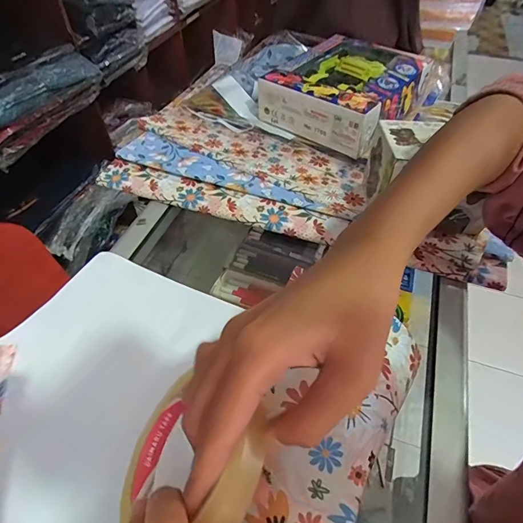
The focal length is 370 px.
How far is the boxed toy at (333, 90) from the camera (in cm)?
55.0
